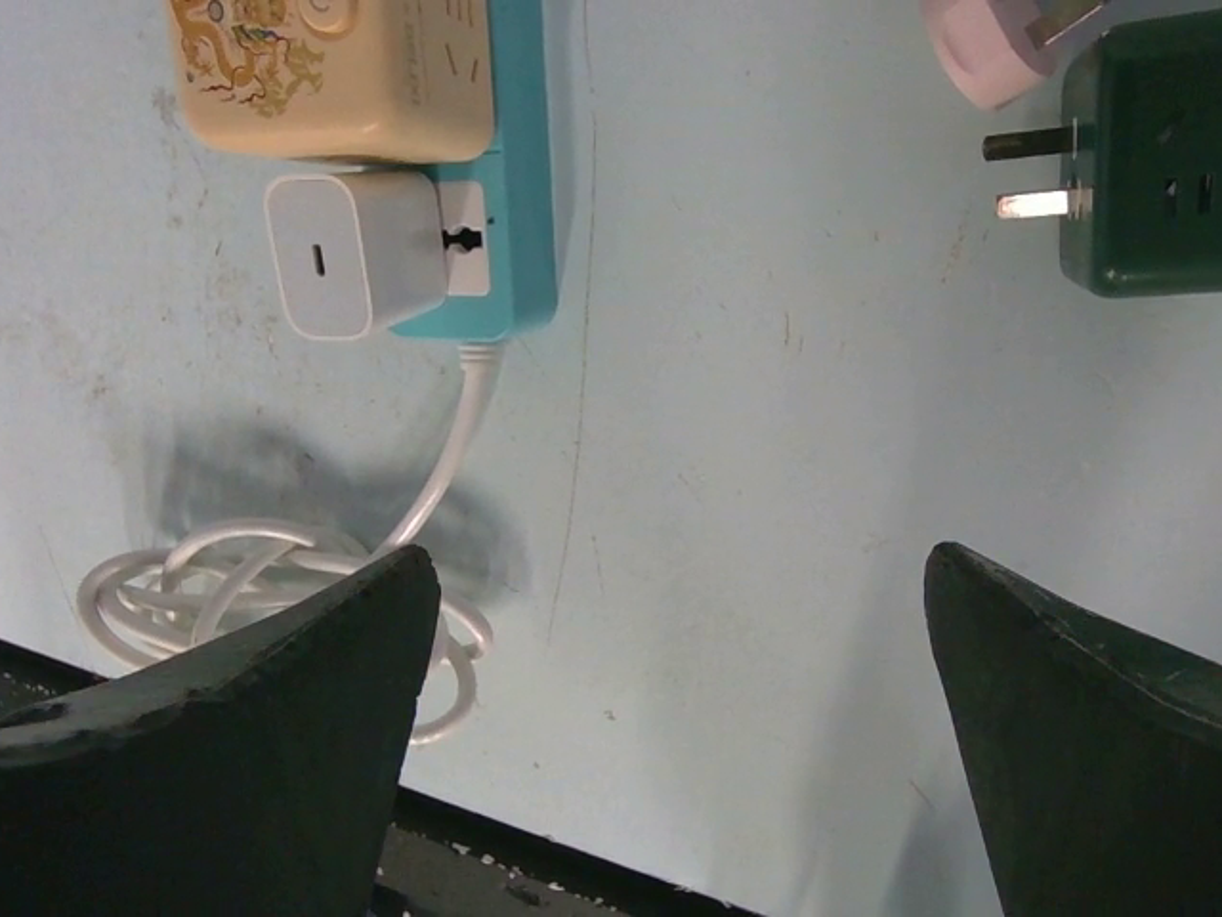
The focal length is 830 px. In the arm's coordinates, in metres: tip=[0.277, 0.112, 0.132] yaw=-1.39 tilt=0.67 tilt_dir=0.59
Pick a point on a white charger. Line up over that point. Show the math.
White charger: at (356, 224)
Spot straight below the gripper: (799, 411)
Offset right in the image ≈ -0.100 m
Offset up in the image ≈ 0.059 m
Image right, in the arm's axes = (cos(yaw), sin(yaw)) = (cos(-1.39), sin(-1.39)) = (0.180, -0.984)
Image up, in the arm's axes = (-sin(yaw), cos(yaw)) = (0.984, 0.180)
Move = offset right * image right + offset up * image up = -0.100 * (0.180, -0.984) + 0.059 * (0.984, 0.180) = (0.040, 0.109) m
Goal = tip + move = (0.277, 0.112) + (0.040, 0.109) = (0.317, 0.221) m
Length of the move = sqrt(0.040^2 + 0.109^2) = 0.116 m
Lined up already (within 0.02 m)? 0.116 >= 0.02, so no
